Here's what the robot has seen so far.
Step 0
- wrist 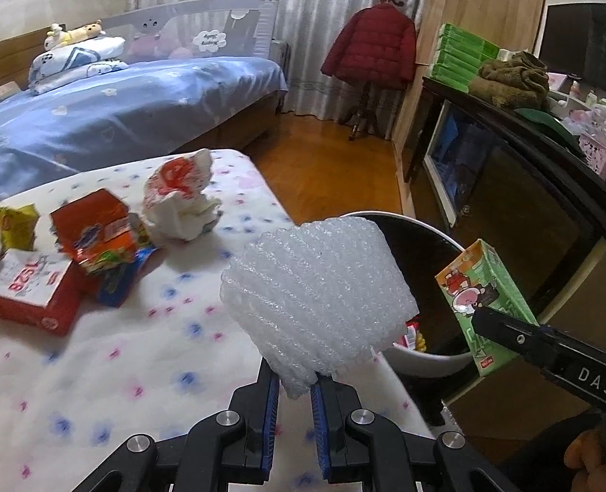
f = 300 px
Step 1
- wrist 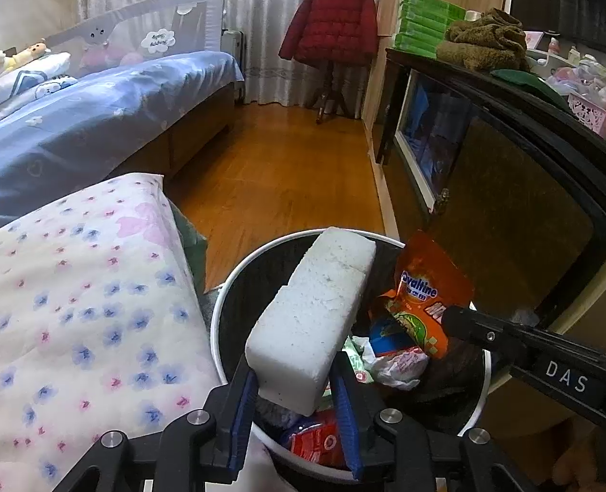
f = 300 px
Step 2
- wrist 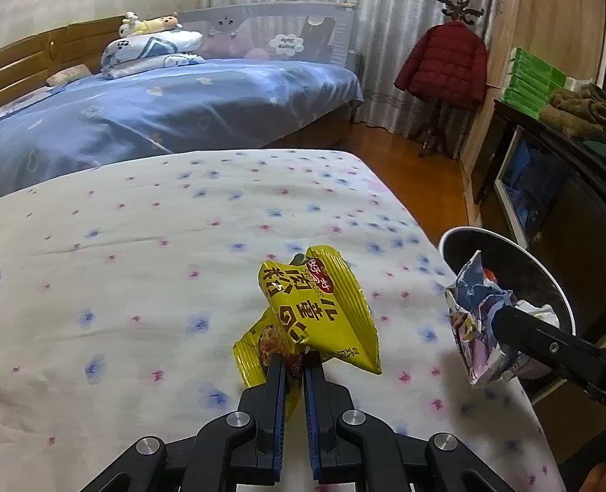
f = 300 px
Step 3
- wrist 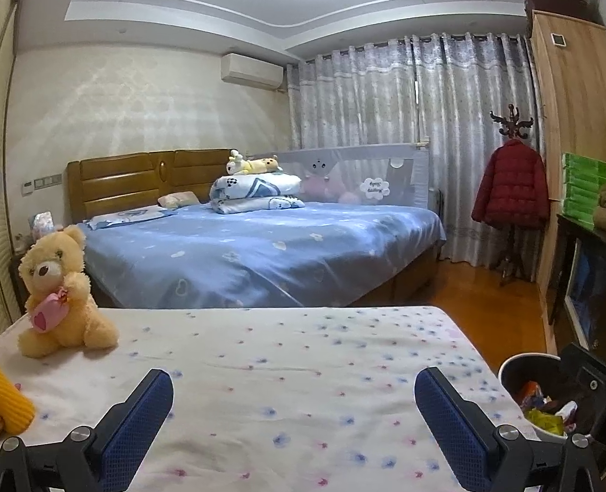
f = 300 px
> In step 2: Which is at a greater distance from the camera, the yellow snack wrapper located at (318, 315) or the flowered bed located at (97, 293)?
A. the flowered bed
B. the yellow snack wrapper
A
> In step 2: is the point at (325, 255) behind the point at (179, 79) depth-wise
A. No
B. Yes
A
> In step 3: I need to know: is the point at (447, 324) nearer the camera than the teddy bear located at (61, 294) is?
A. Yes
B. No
B
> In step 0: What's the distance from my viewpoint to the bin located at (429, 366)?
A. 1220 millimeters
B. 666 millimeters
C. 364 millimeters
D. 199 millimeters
D
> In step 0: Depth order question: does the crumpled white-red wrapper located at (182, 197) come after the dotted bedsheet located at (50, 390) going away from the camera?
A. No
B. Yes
B
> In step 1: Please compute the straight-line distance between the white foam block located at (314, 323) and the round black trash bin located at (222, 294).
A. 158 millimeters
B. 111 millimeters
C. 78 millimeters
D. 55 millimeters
B
